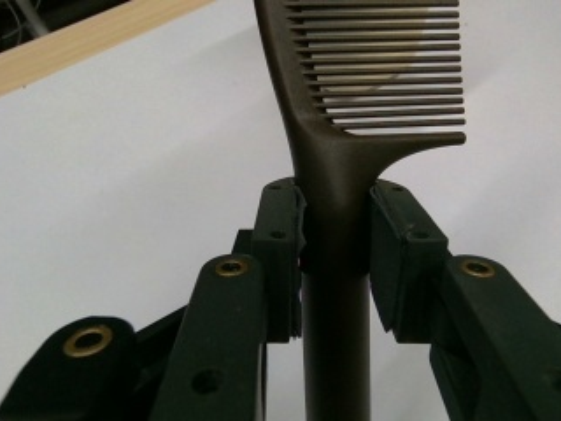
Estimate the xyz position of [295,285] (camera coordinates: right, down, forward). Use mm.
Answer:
(3, 16, 82)

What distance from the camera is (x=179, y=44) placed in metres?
0.32

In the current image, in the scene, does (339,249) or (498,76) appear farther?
(498,76)

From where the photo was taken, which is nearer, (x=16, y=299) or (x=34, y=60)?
(x=16, y=299)

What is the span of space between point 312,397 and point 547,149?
0.23 meters

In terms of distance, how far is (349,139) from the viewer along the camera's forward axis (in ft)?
0.31

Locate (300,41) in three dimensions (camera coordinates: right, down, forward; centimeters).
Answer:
(0.5, -4.3, 9.6)

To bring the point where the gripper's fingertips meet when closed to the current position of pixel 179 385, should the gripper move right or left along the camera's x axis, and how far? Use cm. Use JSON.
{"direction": "left", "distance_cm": 3.1}

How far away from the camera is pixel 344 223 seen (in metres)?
0.10

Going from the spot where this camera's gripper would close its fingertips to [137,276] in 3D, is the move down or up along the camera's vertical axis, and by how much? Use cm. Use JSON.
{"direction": "down", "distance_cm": 2.7}

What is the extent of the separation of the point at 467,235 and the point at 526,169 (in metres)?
0.07

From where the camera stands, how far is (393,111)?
94 mm

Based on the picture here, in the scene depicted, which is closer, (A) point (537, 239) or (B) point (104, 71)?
(A) point (537, 239)

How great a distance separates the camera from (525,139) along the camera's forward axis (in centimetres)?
24.0

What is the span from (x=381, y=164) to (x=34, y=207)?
22.3 centimetres

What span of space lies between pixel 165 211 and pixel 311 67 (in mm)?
156

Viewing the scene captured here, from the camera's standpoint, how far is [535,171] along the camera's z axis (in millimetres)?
226

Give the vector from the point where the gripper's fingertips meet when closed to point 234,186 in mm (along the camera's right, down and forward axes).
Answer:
(-45, -22, 123)

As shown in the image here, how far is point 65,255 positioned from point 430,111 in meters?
0.20

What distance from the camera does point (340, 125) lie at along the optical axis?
9.7cm

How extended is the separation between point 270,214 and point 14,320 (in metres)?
0.18

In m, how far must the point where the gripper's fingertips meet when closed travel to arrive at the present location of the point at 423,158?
0.15

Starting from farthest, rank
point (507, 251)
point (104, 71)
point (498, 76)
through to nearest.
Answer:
point (104, 71), point (498, 76), point (507, 251)

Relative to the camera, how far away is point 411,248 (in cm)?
7.5

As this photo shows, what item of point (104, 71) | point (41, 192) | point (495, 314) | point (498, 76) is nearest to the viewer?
point (495, 314)

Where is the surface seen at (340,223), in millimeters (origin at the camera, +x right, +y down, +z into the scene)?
(16, 3, 99)

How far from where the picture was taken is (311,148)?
9.7cm
